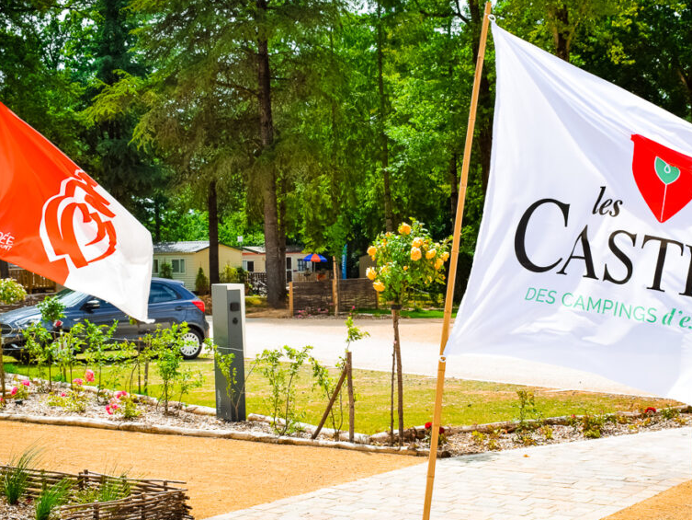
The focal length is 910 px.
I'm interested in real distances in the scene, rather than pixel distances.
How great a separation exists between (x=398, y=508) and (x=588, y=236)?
130 inches

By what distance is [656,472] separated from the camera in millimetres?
8372

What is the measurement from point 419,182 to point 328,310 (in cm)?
1443

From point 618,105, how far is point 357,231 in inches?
2242

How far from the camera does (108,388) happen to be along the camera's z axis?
13.6 metres

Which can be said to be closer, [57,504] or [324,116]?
[57,504]

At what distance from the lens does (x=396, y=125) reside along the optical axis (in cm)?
4676

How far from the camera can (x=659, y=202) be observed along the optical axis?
461 centimetres

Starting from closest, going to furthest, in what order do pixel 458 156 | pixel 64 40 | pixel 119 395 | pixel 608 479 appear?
pixel 608 479
pixel 119 395
pixel 458 156
pixel 64 40

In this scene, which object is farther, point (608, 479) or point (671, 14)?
point (671, 14)

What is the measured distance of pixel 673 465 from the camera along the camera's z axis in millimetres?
8703

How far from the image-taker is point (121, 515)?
21.2 feet

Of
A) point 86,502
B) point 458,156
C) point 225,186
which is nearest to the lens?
point 86,502

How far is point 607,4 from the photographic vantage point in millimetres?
30778

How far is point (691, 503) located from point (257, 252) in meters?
67.8

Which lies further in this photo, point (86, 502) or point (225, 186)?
point (225, 186)

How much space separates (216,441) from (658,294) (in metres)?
6.96

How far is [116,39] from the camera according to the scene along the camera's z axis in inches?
1941

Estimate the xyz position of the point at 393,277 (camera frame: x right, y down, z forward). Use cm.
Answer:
(53, 19, 1004)

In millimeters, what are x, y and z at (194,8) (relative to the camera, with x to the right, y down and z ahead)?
(-5916, -9808, 36104)

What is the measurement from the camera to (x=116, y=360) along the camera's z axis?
13.1 m

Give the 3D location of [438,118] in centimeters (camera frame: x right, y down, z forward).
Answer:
(420, -640, 4111)

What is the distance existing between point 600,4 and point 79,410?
80.2ft
